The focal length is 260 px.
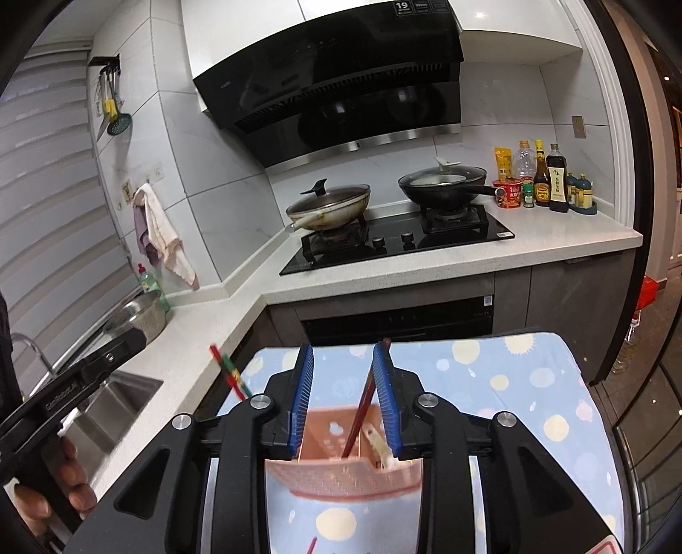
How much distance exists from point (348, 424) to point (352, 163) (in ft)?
3.568

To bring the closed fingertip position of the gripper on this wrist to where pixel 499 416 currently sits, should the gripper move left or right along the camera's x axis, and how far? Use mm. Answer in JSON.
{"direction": "right", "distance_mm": 46}

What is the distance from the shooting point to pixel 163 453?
5.1 cm

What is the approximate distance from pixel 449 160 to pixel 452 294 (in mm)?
682

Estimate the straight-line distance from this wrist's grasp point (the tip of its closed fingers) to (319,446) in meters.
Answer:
0.217

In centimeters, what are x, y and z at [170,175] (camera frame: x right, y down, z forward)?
(-53.6, -34.6, 64.3)

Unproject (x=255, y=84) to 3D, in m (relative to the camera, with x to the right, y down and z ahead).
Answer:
(-0.291, -0.681, 0.659)

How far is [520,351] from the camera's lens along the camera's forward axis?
39.1cm

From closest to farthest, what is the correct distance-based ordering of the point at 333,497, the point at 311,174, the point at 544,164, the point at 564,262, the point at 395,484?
the point at 395,484, the point at 333,497, the point at 564,262, the point at 544,164, the point at 311,174

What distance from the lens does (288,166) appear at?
43.15 inches

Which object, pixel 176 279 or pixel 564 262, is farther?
pixel 176 279

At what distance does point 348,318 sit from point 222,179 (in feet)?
2.215

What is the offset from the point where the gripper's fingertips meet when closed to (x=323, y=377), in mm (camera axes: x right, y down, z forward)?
(-37, 135, 351)

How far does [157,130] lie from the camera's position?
57.0 cm

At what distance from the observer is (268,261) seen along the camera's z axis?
1032 mm

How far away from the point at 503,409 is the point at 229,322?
26.03 inches

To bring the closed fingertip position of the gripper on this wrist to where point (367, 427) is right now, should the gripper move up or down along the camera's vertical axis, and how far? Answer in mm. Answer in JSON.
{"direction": "down", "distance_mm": 118}

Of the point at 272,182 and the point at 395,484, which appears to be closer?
the point at 395,484

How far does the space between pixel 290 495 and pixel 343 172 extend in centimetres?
117.1

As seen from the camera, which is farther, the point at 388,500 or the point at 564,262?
the point at 564,262

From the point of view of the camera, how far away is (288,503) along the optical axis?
27.4 cm

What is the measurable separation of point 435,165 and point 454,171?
30.4 cm

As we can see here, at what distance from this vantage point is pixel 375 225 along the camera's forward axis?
1.068 m

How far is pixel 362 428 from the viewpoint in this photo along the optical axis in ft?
0.845

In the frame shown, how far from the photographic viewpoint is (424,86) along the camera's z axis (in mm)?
726

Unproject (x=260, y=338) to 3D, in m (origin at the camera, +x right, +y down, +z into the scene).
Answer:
(-0.243, 0.152, 0.747)

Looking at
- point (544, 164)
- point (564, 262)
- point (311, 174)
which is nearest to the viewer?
point (564, 262)
